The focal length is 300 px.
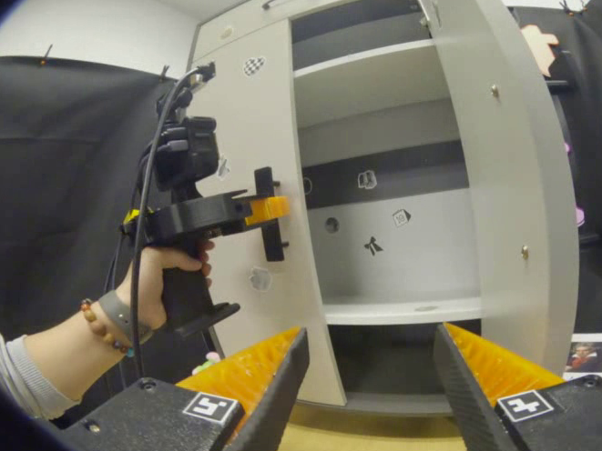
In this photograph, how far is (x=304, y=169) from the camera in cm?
69.0

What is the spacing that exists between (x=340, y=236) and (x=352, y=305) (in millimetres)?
193

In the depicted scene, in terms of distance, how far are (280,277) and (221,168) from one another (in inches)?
8.88

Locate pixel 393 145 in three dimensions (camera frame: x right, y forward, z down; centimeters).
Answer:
(19.0, 56.9, -19.1)

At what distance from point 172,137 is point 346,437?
68.9 cm

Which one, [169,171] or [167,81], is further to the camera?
[167,81]

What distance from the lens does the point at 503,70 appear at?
91mm

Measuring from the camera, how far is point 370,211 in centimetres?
62.0

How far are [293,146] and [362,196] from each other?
0.267 meters

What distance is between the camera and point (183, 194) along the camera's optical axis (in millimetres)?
276

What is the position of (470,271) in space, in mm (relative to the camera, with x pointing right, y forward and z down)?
(345, 523, 113)

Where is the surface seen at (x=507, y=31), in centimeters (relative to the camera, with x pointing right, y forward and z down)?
(8.6, 7.8, -10.2)

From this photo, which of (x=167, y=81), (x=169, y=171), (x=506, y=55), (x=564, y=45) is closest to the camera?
(x=506, y=55)

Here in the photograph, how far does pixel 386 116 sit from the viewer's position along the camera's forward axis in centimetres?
56.5

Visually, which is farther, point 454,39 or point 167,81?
point 167,81

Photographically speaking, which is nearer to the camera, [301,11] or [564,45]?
[301,11]

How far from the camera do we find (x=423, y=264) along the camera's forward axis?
1.881 feet

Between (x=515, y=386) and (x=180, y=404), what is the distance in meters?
0.113

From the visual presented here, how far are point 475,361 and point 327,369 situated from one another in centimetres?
39.3

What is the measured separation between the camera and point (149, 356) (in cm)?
102.0

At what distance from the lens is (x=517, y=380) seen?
0.070 meters

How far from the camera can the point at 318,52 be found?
0.534 metres

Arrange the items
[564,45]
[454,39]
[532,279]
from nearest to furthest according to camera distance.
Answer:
[532,279] → [454,39] → [564,45]
